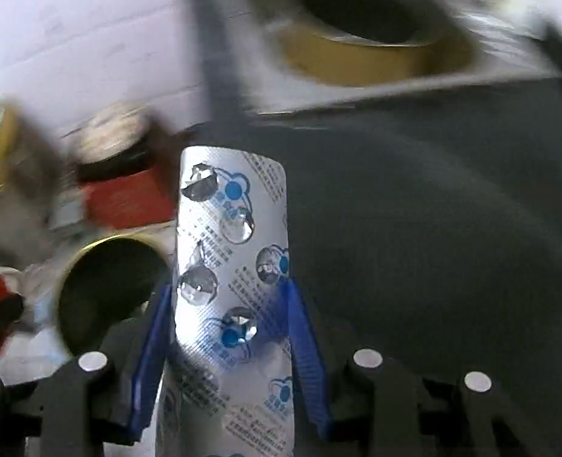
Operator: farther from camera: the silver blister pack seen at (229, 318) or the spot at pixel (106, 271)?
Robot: spot at pixel (106, 271)
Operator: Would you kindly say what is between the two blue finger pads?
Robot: A silver foil pack with printed text is between the blue finger pads.
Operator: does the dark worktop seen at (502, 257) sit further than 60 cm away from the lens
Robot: No.
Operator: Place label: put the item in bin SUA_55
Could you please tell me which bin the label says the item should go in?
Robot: The label says the item should go in bin SUA_55.
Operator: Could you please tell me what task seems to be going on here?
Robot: The gripper seems to be picking up or moving a blister pack.
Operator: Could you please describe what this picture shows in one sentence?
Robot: A gripper with blue finger pads holds a silver blister pack with blue printing in front of a dark surface, with blurry round containers and a white wall in the background.
